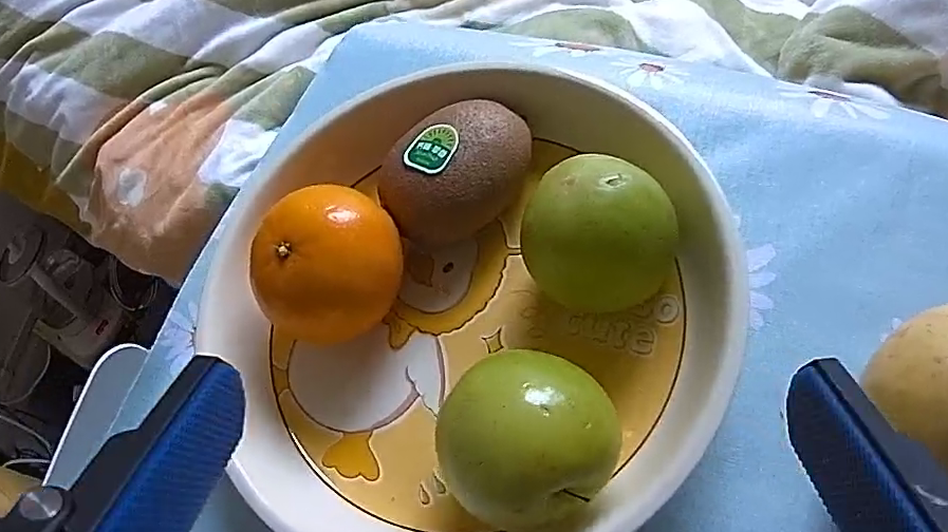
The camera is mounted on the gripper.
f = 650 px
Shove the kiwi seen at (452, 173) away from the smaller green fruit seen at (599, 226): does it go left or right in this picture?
left
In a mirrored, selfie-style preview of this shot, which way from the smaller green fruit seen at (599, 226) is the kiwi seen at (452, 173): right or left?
right
